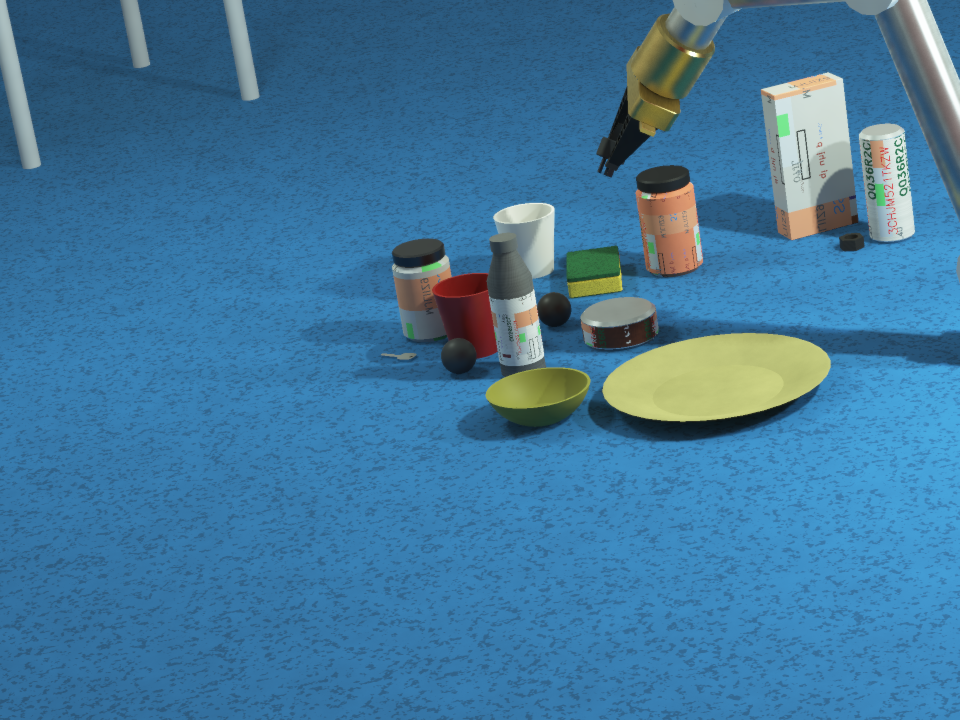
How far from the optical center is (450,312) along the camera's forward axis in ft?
10.479

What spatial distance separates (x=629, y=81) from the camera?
3.204 meters

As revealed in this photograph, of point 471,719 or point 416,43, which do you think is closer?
point 471,719

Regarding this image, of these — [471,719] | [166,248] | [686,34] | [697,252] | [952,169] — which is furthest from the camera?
[166,248]

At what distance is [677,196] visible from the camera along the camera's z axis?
3.334m

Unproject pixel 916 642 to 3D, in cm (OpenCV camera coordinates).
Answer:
(37.0, 23.9, 241.6)

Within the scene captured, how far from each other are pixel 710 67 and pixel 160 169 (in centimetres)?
82.2

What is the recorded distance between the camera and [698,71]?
10.351 ft

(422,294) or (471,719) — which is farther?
(422,294)

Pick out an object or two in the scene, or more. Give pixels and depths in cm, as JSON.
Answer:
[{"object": "box", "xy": [810, 155], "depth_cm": 340.4}, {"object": "jar", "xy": [668, 221], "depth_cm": 334.2}]

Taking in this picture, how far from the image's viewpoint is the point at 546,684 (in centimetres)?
244.7

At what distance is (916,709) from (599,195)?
150.3cm

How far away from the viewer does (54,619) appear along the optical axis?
8.954 ft

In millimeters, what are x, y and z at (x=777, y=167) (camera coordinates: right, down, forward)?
(356, -230, 3411)

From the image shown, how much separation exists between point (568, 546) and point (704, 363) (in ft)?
1.442

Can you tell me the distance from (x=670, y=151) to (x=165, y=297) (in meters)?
0.729

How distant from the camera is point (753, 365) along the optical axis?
305.6 cm

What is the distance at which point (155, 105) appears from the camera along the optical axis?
4.499 metres
